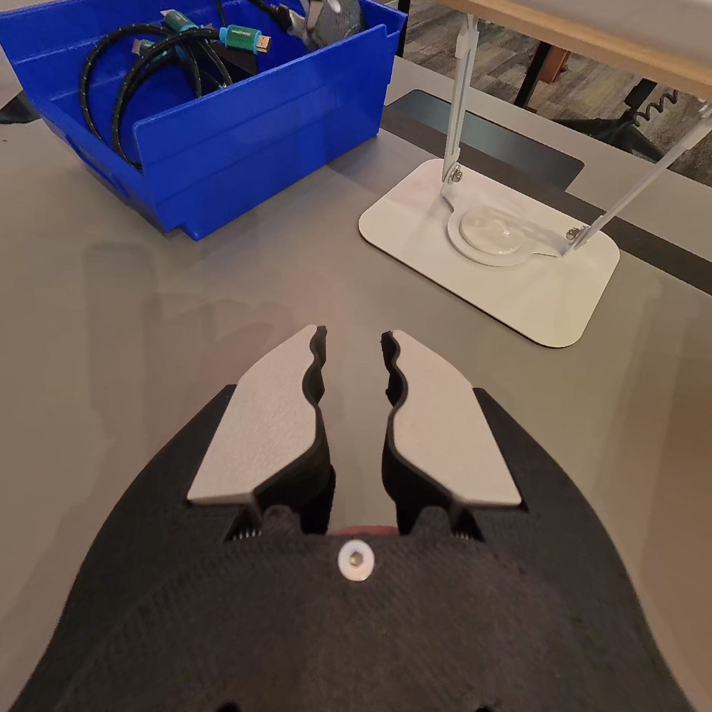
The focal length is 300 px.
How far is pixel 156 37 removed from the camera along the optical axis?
300 millimetres

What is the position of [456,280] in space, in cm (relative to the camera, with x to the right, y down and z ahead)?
(9.1, -6.8, 27.0)

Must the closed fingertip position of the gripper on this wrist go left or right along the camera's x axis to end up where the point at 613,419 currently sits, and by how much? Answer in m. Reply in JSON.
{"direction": "right", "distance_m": 0.190}

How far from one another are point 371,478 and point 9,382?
0.263 metres

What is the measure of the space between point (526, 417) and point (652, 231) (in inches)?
10.89

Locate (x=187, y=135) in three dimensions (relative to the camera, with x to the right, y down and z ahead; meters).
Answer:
(-0.117, -0.154, 0.208)

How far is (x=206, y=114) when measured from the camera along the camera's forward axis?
20.8 cm

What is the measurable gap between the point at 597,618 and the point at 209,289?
0.284 m

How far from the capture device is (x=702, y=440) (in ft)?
0.711

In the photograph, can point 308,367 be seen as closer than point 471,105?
Yes

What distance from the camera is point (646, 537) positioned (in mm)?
187

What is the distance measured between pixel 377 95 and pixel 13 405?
426mm

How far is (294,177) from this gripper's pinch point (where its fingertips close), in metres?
0.256

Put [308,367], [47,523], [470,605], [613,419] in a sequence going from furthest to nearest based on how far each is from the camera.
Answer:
1. [613,419]
2. [47,523]
3. [308,367]
4. [470,605]

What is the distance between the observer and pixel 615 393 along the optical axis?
231 mm

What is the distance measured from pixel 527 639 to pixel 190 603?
0.159ft

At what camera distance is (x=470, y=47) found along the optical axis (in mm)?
199

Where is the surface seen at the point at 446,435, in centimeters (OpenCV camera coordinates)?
(2.3, 2.0, 7.7)

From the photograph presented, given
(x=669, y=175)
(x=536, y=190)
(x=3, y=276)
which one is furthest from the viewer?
(x=669, y=175)

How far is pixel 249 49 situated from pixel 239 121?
0.083 metres

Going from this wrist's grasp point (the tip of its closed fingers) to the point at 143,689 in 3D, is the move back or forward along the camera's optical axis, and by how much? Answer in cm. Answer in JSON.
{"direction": "back", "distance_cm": 10.6}

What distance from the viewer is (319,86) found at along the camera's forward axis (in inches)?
10.31

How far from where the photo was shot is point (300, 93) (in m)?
0.253

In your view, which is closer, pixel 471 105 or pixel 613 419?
pixel 613 419

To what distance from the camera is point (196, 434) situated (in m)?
0.076

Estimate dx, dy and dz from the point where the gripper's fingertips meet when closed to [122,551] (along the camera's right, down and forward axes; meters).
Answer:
(-0.042, 0.045, -0.090)

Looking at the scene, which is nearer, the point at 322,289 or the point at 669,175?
the point at 322,289
